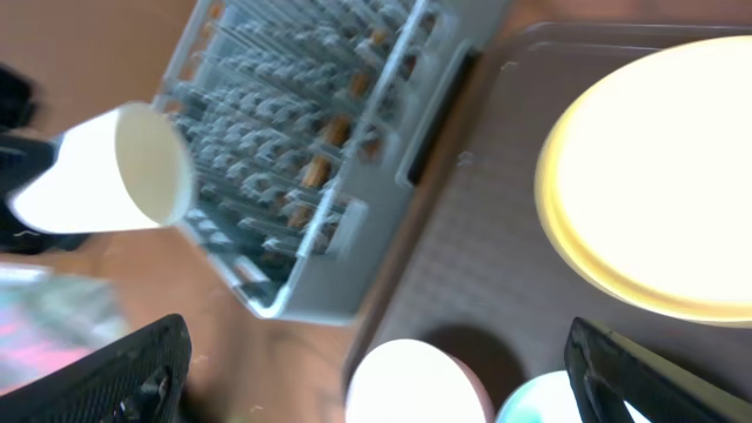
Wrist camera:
Prompt: Along the tool's pointing axis, how far past the tip is the white cup at pixel (115, 186)? A rough figure will do.
Response: about 0.13 m

Prompt: Determine whether the yellow plate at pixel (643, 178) is positioned to the right of the gripper in the frame.
Response: yes

Prompt: Along the approach axis, how far is the yellow plate ahead of the jaws? A rough figure will do.
Response: about 0.19 m

